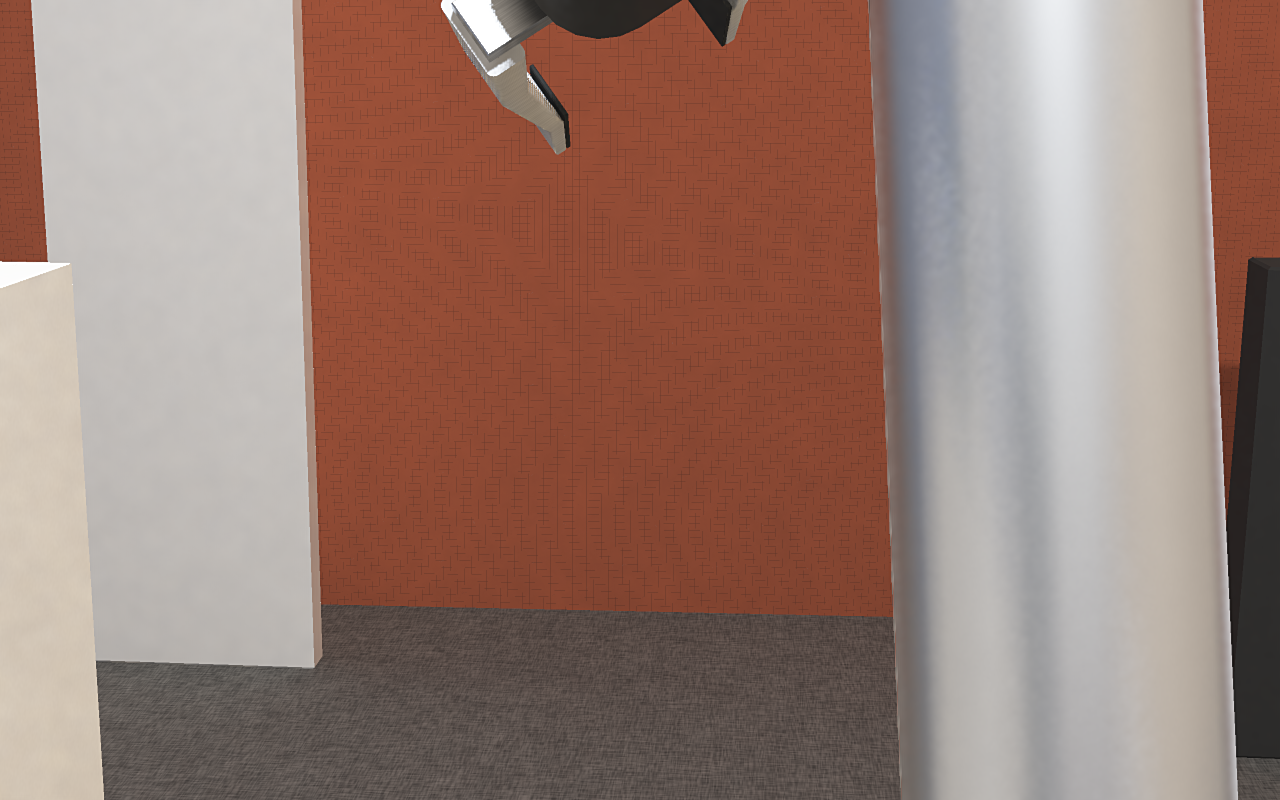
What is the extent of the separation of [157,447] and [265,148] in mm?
495

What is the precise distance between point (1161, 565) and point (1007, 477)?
0.03 m

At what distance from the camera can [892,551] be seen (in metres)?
0.28

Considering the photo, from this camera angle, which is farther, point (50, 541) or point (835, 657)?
point (835, 657)

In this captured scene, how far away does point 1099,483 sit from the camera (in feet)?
0.84

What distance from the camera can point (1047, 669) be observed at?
25.8 centimetres

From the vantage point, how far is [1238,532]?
245.6 cm

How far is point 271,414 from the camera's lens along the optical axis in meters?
2.71

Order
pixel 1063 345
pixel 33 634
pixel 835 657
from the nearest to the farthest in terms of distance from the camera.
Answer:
pixel 1063 345
pixel 33 634
pixel 835 657

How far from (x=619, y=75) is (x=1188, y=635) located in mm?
2681

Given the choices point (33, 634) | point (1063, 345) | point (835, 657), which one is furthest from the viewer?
point (835, 657)

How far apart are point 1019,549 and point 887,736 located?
2.36 metres

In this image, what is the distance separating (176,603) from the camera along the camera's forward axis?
9.131 feet

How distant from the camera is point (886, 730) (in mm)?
2575

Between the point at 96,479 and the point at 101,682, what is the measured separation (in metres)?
0.31

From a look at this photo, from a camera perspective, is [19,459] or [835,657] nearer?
[19,459]

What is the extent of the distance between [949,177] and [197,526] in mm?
2604

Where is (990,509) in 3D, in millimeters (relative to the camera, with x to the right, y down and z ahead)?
(51, 16, 260)

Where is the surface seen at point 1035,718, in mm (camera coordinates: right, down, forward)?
(57, 46, 258)

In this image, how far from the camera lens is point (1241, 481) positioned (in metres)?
2.45

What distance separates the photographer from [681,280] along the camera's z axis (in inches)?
116.05

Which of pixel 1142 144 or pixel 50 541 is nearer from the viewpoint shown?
pixel 1142 144

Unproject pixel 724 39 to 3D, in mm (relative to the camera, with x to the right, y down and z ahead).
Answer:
(28, -121, 596)
